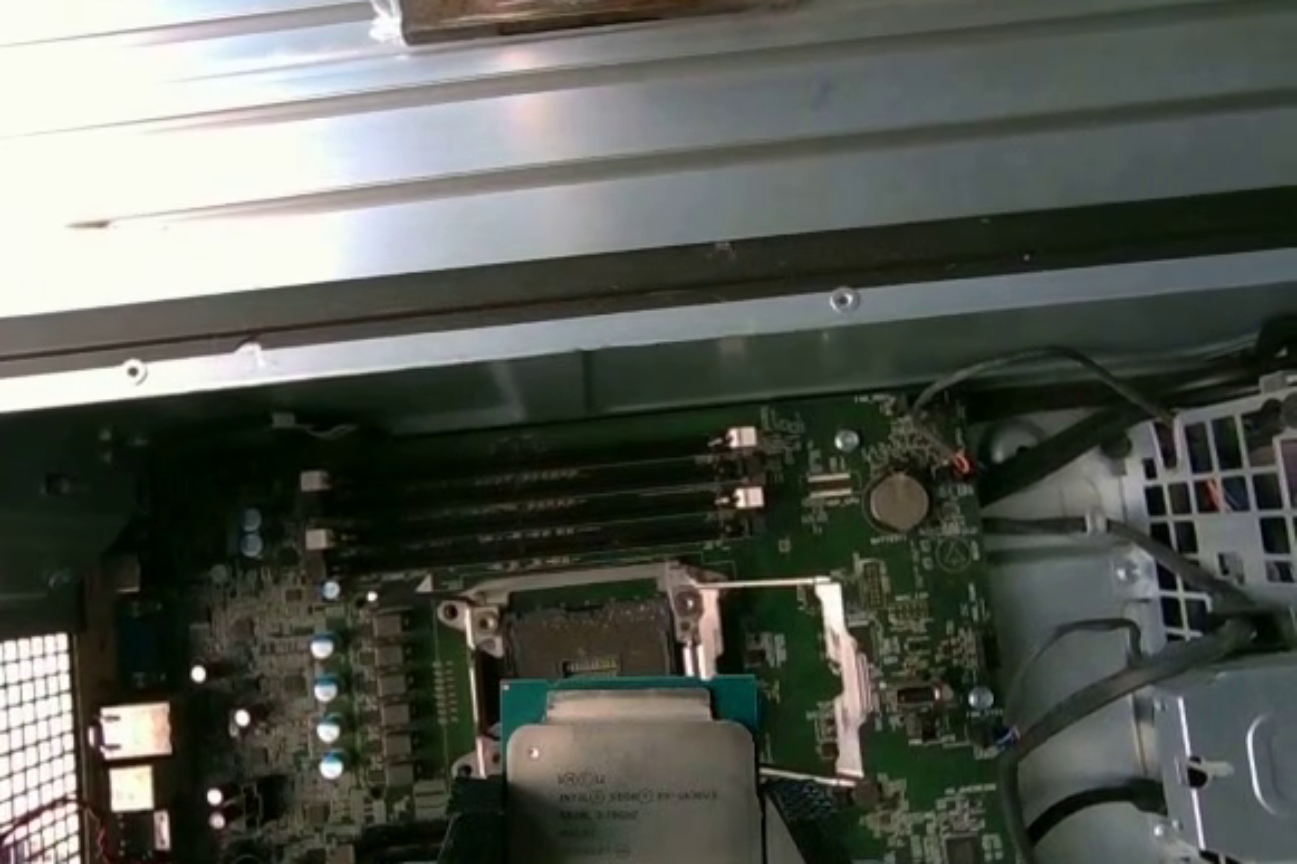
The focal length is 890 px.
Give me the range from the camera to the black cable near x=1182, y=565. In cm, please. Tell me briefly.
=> Looks like 29.4 centimetres.
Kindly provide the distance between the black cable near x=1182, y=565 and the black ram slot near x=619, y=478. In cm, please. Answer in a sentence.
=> That's roughly 19.2 centimetres.
